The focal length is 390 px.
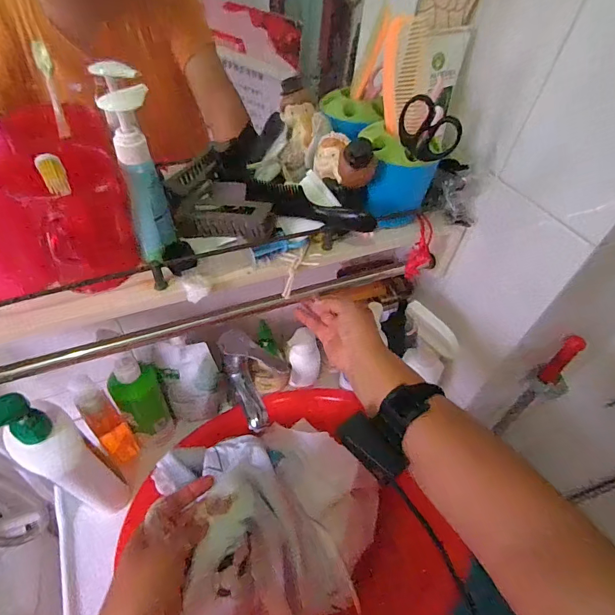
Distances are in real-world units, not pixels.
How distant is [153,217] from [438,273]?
40.0 centimetres

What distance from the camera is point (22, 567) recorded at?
68.8 centimetres

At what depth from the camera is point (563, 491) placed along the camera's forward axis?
2.713ft

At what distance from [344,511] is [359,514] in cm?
2.9

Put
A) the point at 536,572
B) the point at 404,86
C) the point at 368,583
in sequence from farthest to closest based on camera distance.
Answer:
the point at 368,583 > the point at 404,86 > the point at 536,572

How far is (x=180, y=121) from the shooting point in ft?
2.620

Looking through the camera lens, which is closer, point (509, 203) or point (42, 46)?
point (509, 203)

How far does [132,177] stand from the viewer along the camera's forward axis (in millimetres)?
336

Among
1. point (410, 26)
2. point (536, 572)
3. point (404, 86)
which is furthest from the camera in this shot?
point (404, 86)

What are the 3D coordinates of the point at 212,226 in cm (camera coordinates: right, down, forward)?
(-10.1, -8.6, 41.7)

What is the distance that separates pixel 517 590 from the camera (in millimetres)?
291

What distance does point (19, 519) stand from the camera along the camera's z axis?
0.663 m

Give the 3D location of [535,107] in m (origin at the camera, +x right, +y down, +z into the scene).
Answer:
(0.235, -0.205, 0.408)

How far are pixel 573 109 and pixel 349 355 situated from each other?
1.069ft

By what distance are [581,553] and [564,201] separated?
1.052 ft

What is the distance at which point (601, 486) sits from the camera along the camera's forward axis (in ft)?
2.510

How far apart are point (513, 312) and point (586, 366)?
0.355 m

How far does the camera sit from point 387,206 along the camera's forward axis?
46.1 cm

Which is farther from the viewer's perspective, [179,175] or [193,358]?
[193,358]

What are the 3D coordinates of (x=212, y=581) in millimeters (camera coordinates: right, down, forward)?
(-88, 255, 360)

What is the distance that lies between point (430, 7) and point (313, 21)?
101.2cm

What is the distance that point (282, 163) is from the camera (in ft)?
1.593

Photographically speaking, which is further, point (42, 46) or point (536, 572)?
point (42, 46)
